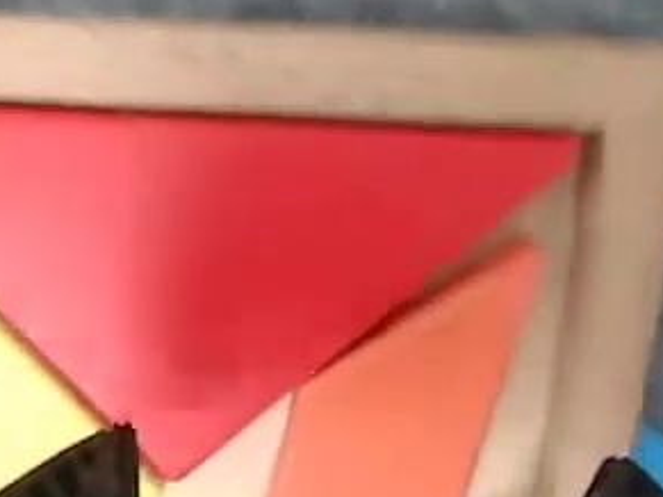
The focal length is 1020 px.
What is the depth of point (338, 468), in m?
0.142
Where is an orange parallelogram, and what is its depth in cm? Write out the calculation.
Location: (377, 463)
Edge pixels: (286, 431), (465, 493)
Size in the image = √((465 − 286)² + (493 − 431)²) = 189 px
Actual size ≈ 2.6 cm
Distance = focal length × actual size / size in the image = 1020 × 2.6 / 189 = 14.0 cm
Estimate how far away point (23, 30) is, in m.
0.127
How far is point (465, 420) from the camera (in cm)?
13.9
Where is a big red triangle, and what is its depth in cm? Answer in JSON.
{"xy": [185, 242], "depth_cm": 13.4}
